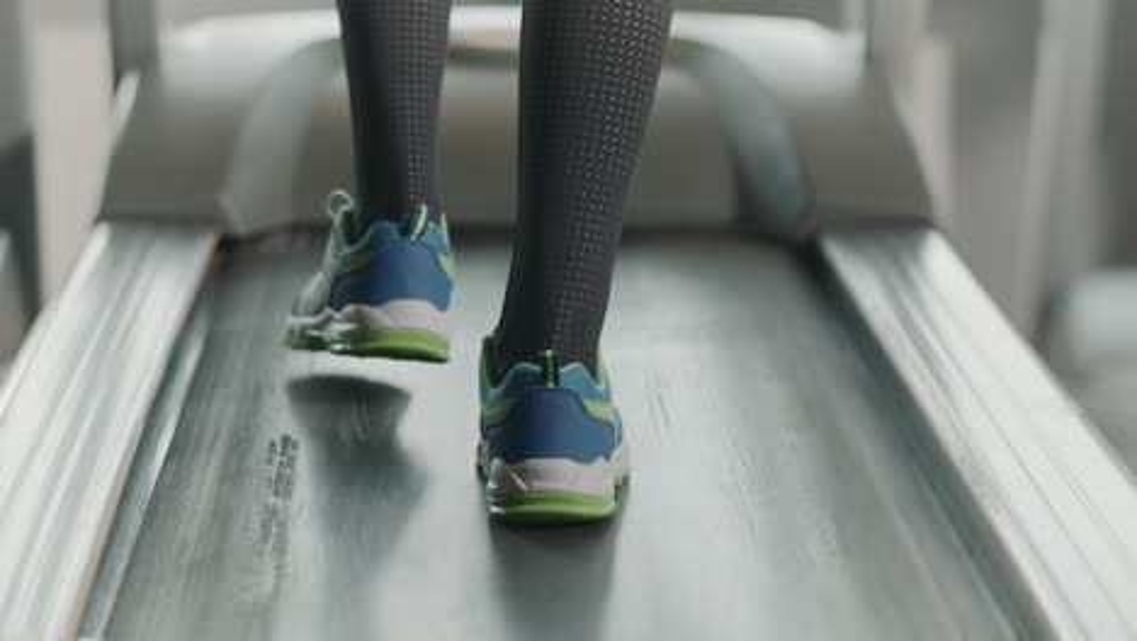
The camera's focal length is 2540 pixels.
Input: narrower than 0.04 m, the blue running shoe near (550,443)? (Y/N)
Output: N
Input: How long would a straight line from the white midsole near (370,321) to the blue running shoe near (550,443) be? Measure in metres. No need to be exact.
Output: 0.2 m
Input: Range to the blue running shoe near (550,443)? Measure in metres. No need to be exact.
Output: 1.5 m
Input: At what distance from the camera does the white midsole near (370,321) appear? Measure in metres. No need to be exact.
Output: 1.7 m
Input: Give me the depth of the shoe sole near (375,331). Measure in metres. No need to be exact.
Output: 1.7 m
